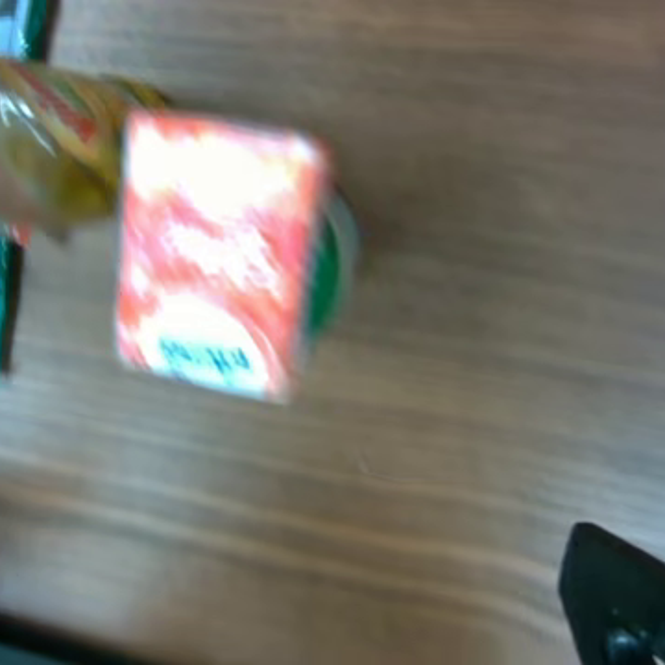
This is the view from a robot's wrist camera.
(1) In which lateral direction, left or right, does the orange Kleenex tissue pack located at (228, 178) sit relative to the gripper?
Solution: That's left.
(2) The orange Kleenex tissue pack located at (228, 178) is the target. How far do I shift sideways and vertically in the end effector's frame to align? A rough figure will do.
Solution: Shift 0.01m to the left and 0.04m up.
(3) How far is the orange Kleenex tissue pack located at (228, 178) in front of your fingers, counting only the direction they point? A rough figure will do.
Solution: 0.09m along the approach axis.
